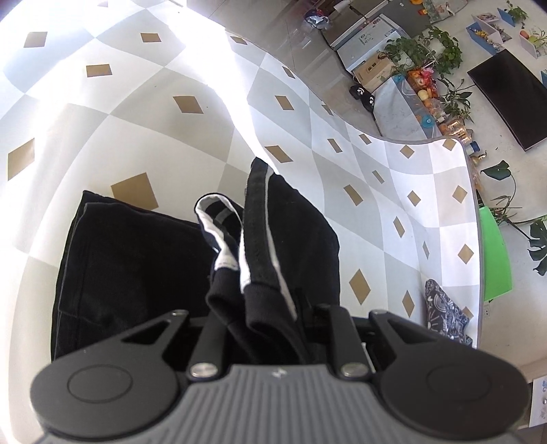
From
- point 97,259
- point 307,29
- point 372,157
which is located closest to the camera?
point 97,259

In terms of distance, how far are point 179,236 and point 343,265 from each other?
24.8cm

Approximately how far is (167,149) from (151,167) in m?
0.03

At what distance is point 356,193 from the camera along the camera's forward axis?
1.617 feet

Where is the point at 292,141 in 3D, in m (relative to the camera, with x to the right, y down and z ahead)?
(0.025, -0.183, 0.467)

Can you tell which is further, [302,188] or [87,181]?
[302,188]

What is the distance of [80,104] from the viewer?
211mm

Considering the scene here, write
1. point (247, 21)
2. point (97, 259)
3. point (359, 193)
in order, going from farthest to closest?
point (247, 21) → point (359, 193) → point (97, 259)

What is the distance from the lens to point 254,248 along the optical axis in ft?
0.27

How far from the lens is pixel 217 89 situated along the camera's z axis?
0.39 meters

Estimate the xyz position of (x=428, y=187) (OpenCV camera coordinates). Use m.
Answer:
(0.499, -0.161, 0.735)

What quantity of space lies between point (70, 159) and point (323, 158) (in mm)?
458

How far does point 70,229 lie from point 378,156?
0.82 meters

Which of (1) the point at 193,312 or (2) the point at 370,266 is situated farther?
(2) the point at 370,266

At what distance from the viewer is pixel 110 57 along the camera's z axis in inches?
10.70

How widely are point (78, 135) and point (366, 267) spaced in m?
0.46

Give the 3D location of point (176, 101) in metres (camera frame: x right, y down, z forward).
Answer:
(-0.150, -0.195, 0.311)

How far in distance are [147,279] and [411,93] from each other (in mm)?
2087

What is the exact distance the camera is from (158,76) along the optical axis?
31.9 cm

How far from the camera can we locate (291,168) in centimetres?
39.6

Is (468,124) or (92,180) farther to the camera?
(468,124)

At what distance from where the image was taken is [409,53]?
151.8 centimetres

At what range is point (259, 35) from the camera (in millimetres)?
1386
